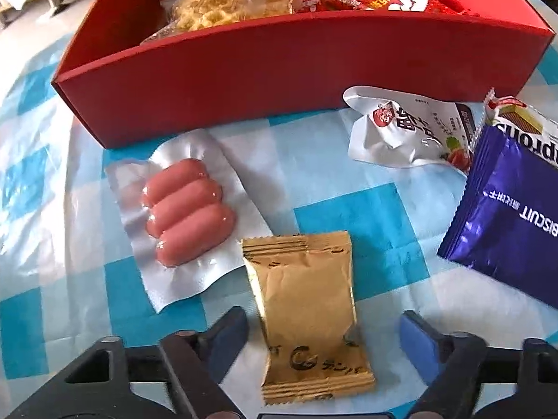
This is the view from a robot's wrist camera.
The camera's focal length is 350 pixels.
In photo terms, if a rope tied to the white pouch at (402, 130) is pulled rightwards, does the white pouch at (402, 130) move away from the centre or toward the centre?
Away from the centre
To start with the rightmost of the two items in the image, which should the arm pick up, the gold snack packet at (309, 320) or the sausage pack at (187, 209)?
The gold snack packet
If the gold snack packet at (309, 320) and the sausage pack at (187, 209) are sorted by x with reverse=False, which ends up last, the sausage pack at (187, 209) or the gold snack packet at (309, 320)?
The gold snack packet
